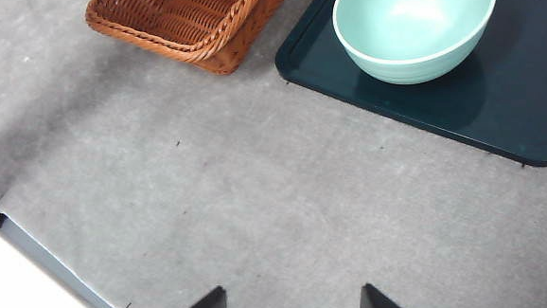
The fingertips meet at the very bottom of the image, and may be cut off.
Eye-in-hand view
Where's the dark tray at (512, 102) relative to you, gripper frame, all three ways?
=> Move the gripper 0.168 m to the right, 0.021 m up and 0.227 m forward.
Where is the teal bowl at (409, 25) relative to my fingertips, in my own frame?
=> 0.105 m to the right, 0.077 m up and 0.308 m forward to reach the teal bowl.
